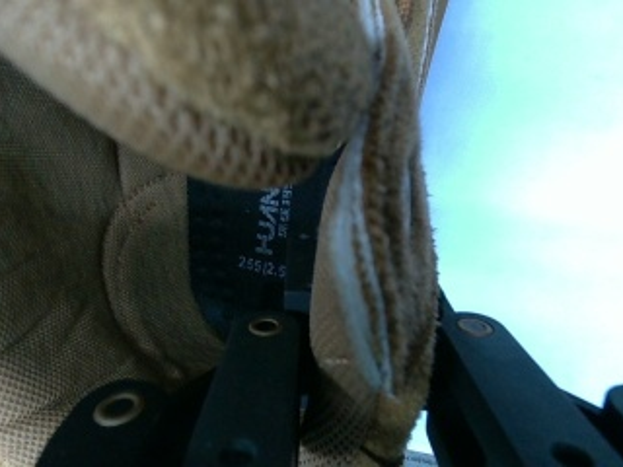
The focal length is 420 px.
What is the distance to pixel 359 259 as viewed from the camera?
0.067 metres

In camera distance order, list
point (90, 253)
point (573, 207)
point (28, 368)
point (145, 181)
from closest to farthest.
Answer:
point (28, 368), point (90, 253), point (145, 181), point (573, 207)

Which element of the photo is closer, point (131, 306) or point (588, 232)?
point (131, 306)

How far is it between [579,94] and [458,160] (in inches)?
1.96

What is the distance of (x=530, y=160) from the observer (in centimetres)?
17.4

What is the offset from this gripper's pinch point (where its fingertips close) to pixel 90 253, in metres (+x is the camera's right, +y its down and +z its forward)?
(-0.073, 0.000, 0.011)

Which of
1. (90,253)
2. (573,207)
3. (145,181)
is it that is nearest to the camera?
(90,253)

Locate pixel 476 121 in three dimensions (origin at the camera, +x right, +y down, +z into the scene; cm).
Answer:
(6.7, -4.6, 17.3)

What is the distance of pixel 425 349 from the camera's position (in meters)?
0.071

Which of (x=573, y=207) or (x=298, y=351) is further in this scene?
(x=573, y=207)

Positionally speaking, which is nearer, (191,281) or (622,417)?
(622,417)

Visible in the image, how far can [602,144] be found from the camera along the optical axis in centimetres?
16.7

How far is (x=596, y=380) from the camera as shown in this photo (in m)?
0.203

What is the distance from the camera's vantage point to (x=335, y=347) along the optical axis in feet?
0.228

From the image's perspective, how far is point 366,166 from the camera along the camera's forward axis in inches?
2.64

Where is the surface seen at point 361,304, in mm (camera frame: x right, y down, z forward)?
(8, 11, 67)

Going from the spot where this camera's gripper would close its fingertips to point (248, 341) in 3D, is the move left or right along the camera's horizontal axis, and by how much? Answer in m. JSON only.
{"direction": "left", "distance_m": 0.019}

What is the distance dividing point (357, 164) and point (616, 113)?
15.0 cm

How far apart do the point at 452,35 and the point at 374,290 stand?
0.450 feet

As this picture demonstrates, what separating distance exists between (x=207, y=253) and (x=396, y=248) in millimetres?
107

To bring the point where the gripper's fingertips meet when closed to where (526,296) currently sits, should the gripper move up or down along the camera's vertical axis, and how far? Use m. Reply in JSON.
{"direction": "down", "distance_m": 0.023}

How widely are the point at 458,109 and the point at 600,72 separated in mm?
52

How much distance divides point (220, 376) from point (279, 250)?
91 millimetres

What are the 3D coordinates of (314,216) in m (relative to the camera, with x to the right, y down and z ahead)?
(0.001, -0.006, 0.142)

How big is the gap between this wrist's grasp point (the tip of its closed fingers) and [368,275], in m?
0.046

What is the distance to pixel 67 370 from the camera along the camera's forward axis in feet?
0.309

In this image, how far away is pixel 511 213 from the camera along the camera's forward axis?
184 millimetres
